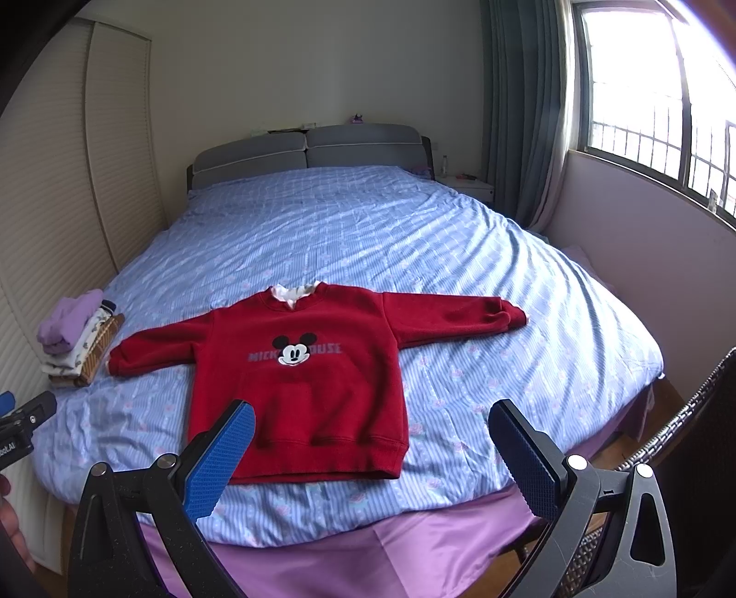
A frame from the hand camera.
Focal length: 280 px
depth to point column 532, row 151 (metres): 1.432
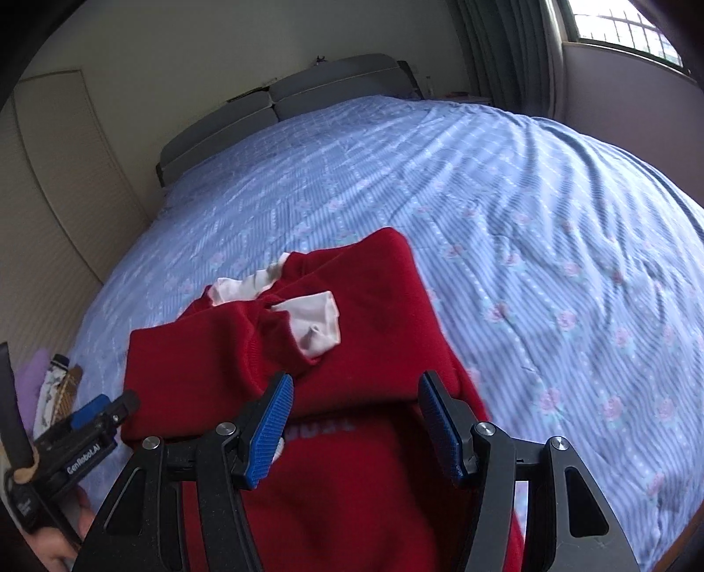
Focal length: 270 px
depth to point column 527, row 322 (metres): 0.186
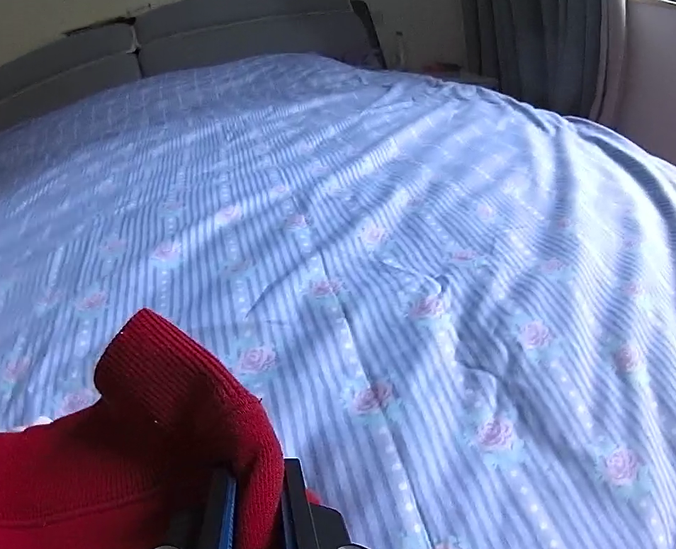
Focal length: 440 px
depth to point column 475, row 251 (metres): 0.295
